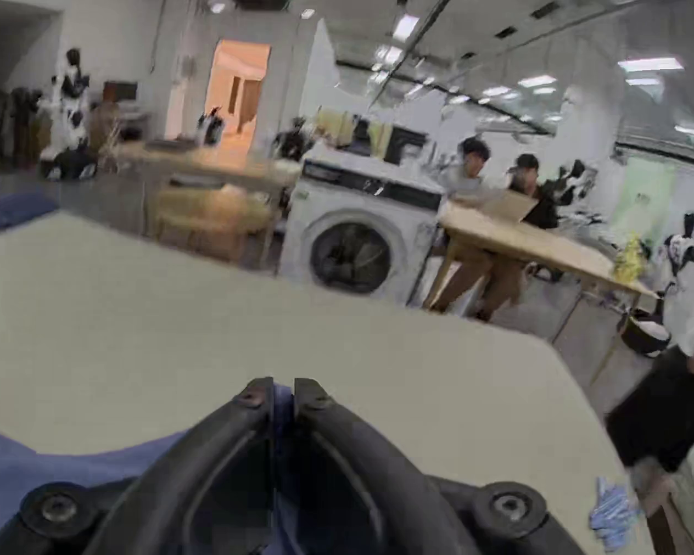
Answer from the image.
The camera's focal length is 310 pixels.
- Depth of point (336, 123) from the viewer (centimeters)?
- Depth: 674.8 cm.
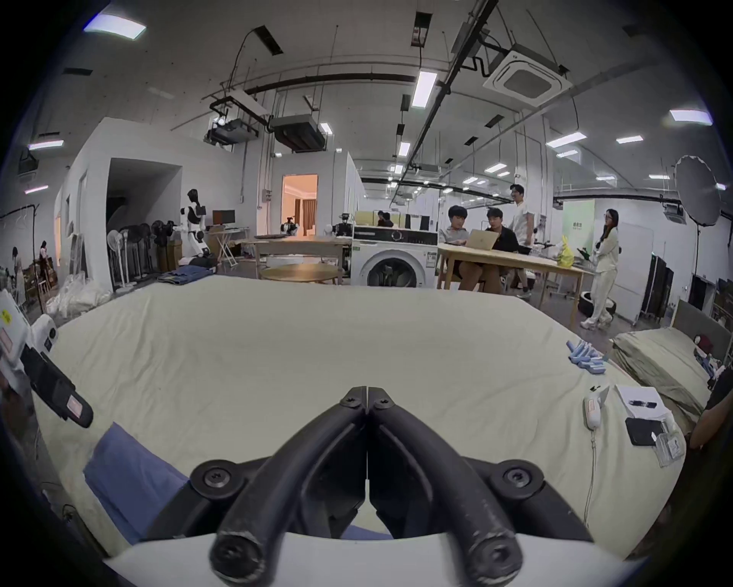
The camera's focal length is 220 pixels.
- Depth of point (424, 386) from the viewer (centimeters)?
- Depth: 36.9 cm.
